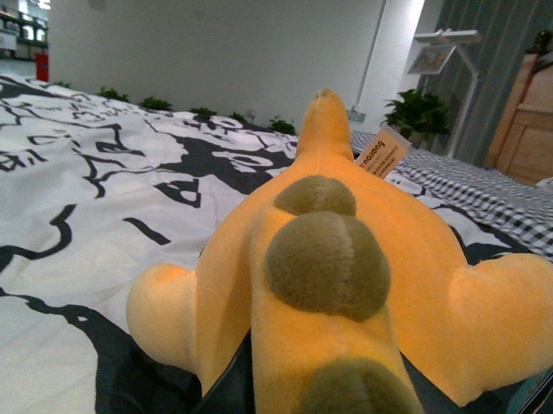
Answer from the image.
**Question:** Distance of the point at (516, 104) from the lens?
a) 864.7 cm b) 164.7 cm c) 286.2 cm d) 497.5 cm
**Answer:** b) 164.7 cm

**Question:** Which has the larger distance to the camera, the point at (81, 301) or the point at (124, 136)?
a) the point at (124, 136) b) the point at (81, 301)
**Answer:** a) the point at (124, 136)

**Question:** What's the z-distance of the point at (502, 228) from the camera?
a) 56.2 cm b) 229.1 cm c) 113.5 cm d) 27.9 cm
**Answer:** a) 56.2 cm

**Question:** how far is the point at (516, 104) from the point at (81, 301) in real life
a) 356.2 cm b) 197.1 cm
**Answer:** b) 197.1 cm

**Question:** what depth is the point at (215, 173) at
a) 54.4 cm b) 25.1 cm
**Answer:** a) 54.4 cm

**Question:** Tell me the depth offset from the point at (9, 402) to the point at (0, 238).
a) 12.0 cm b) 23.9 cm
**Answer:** a) 12.0 cm

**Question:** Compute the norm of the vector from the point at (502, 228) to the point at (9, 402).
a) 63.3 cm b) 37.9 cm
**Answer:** a) 63.3 cm

